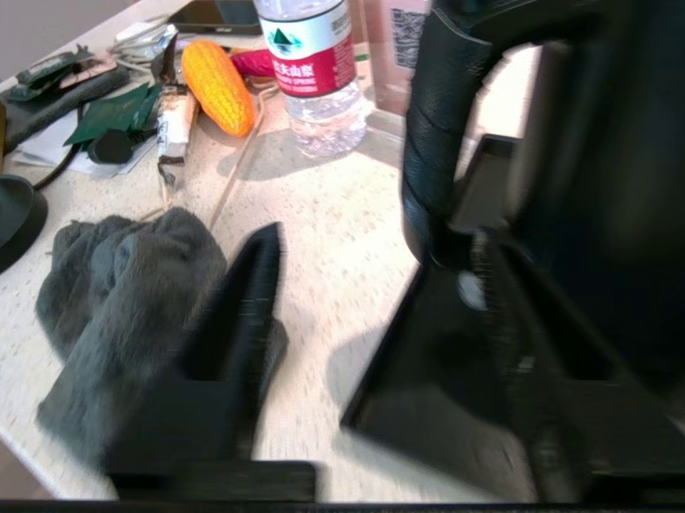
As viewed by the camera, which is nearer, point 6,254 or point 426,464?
point 426,464

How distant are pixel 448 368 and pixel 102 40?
0.68 m

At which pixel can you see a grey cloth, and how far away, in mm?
(118, 298), 248 mm

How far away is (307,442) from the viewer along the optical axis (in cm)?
24.4

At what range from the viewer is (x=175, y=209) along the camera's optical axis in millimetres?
313

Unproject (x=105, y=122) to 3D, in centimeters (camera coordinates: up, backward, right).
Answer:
(13.3, -45.6, -23.5)

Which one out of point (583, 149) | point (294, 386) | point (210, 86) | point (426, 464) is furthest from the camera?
point (210, 86)

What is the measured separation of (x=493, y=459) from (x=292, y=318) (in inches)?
5.53

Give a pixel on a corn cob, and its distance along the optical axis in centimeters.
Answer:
[217, 86], 41.9 centimeters

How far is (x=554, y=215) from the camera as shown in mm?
193

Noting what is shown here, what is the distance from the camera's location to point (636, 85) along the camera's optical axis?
142 mm

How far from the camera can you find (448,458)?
0.730 ft

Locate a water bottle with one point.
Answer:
[311,72]

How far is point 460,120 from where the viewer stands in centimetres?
15.5

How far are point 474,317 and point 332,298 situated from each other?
0.289 ft

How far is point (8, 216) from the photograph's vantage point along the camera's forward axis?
38.2cm

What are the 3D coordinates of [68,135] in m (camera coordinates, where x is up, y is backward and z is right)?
(0.126, -0.479, -0.287)

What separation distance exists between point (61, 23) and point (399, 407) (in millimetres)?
1878

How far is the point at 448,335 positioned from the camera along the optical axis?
10.35 inches

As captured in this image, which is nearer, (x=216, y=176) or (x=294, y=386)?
(x=294, y=386)
